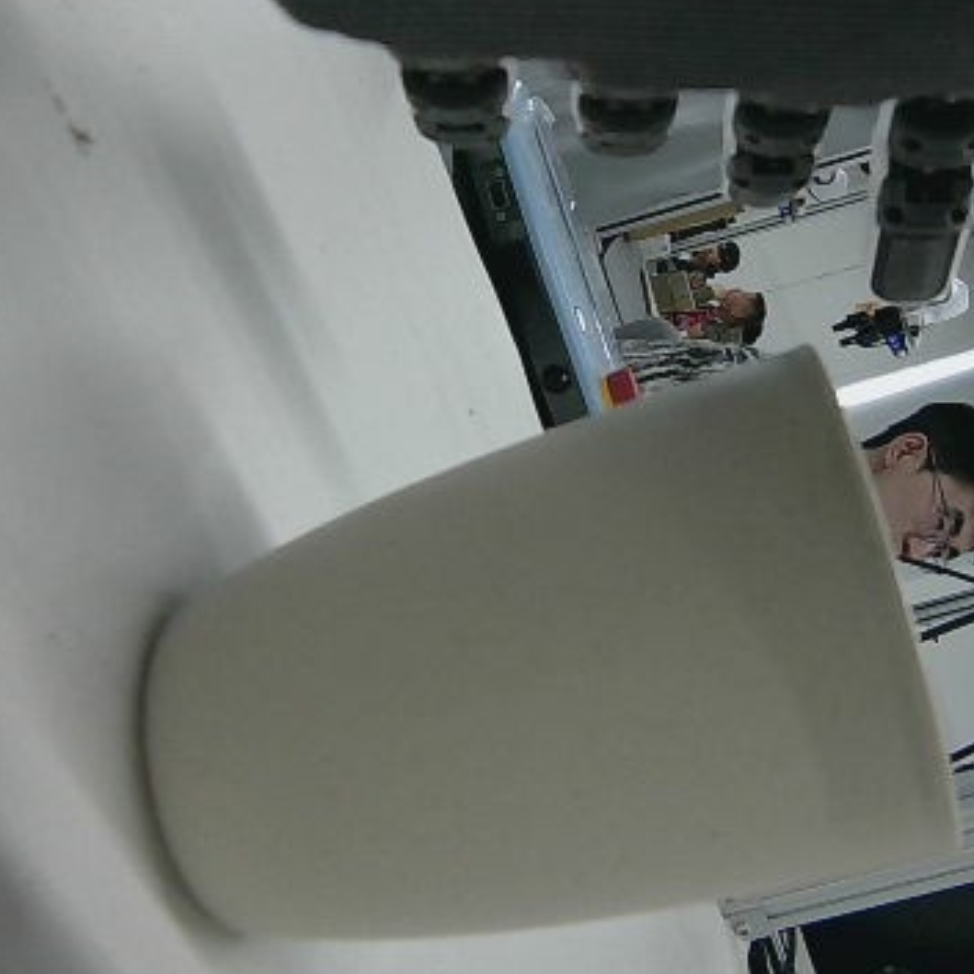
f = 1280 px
**Planning a pinch grasp: is the beige cup narrower than the 4.5in finger gap? Return JSON.**
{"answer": true}

